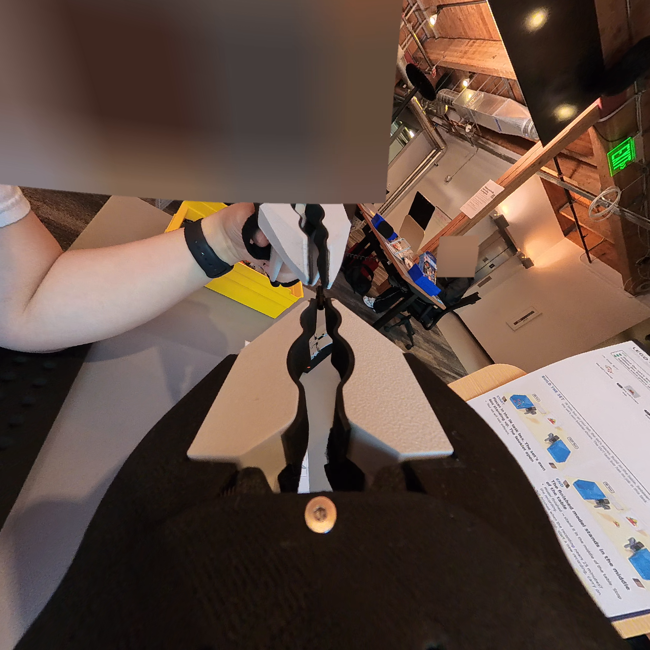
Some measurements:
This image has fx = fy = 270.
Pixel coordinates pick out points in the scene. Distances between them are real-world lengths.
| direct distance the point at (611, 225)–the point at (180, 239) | 6.037m |
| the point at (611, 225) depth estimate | 4.102m |
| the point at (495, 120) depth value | 3.904m |
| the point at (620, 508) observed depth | 0.357m |
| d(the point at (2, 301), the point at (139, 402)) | 0.172m |
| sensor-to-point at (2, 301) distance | 0.251m |
